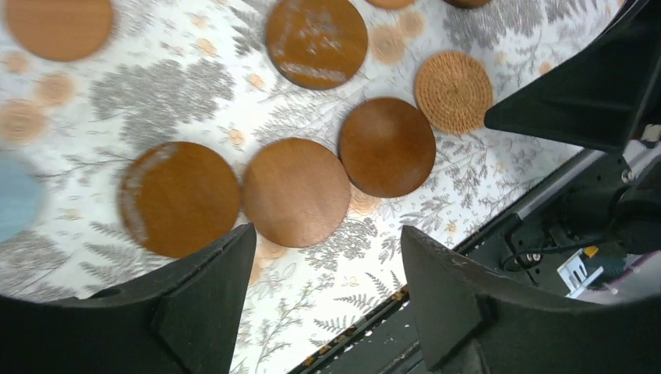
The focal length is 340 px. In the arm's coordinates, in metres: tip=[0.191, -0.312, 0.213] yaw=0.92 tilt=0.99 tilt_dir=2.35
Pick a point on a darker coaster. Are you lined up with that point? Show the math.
Darker coaster: at (387, 135)
Going straight down, the gripper lands at: (289, 227)
Gap right in the picture ≈ 0.100 m
Gap up in the picture ≈ 0.098 m
Picture right, in the arm's axes = (cos(yaw), sin(yaw)) = (cos(0.92), sin(0.92)) = (0.606, 0.796)
Picture up, in the arm's axes = (-sin(yaw), cos(yaw)) = (-0.796, 0.606)
Move = gap right * picture right + gap up * picture up = 0.100 * (0.606, 0.796) + 0.098 * (-0.796, 0.606) = (-0.017, 0.139) m
Goal = tip + move = (0.191, -0.312) + (-0.017, 0.139) = (0.174, -0.173) m
Distance to move = sqrt((-0.017)^2 + 0.139^2) = 0.140 m
Lined up (within 0.02 m)? 0.140 >= 0.02, so no
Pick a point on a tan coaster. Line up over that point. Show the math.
Tan coaster: at (453, 85)
Going straight down, the gripper lands at: (289, 227)
Gap right in the picture ≈ 0.183 m
Gap up in the picture ≈ 0.164 m
Picture right, in the arm's axes = (cos(yaw), sin(yaw)) = (cos(0.92), sin(0.92)) = (0.606, 0.796)
Picture up, in the arm's axes = (-sin(yaw), cos(yaw)) = (-0.796, 0.606)
Move = gap right * picture right + gap up * picture up = 0.183 * (0.606, 0.796) + 0.164 * (-0.796, 0.606) = (-0.020, 0.245) m
Goal = tip + move = (0.191, -0.312) + (-0.020, 0.245) = (0.171, -0.067) m
Distance to move = sqrt((-0.020)^2 + 0.245^2) = 0.246 m
Already lined up (within 0.02 m)? 0.246 >= 0.02, so no
